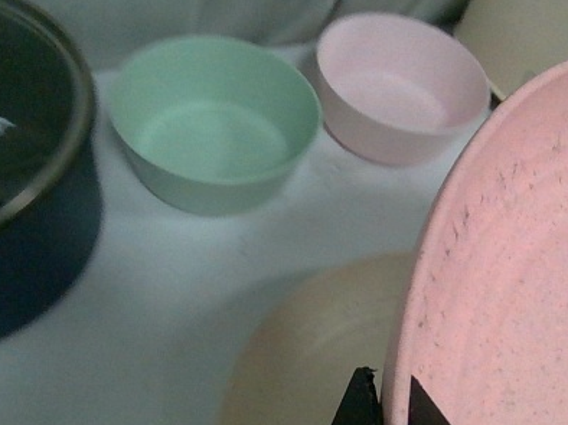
> Locate a round beige-cream plate with one point. Not visible? Then just say "missing".
(x=306, y=404)
> Please report the distance between the lens and the small green bowl seen at (x=215, y=121). Give it in meters. Not visible? Then just say "missing".
roughly 0.379m
